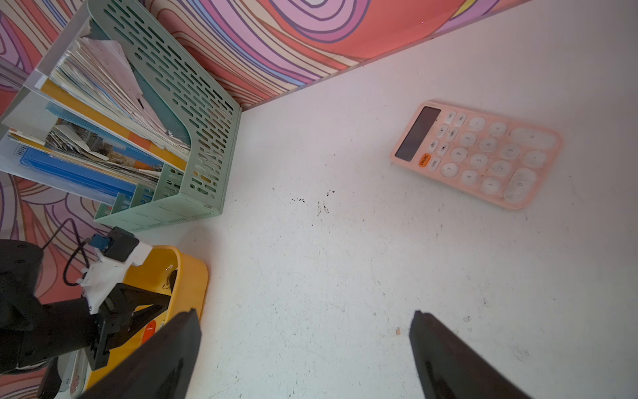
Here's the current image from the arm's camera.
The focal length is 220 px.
* **gripper aim correction toward the calculator near (488, 154):** right: 19.1cm; up: 2.1cm
* **TCP to the calculator near (488, 154) along tool axis:** 17.1cm
